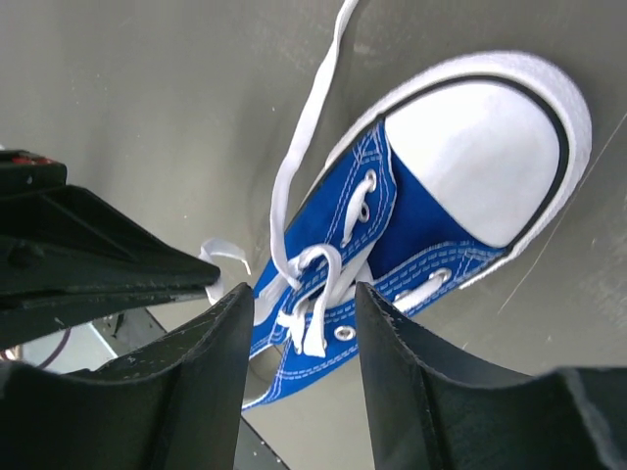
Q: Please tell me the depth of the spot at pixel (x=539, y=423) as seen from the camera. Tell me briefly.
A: Close to 1.4 in.
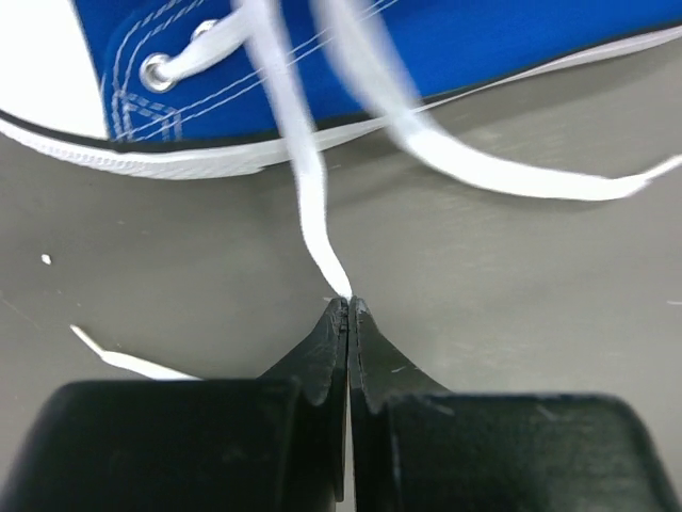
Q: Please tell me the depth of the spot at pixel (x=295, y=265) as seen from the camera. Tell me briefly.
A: Close to 6.3 in.
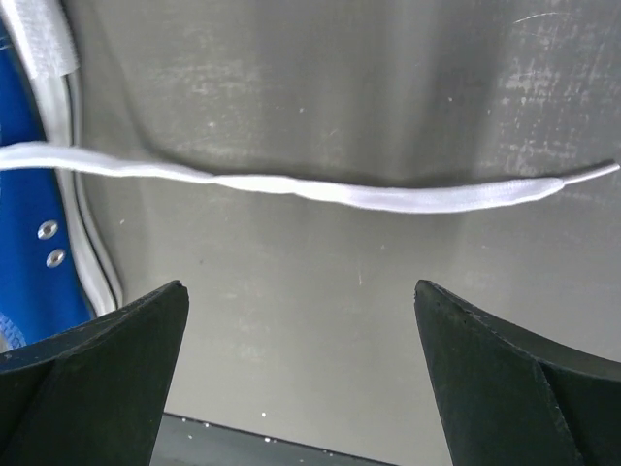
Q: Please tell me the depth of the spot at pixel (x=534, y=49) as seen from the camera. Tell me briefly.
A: Close to 5.0 in.
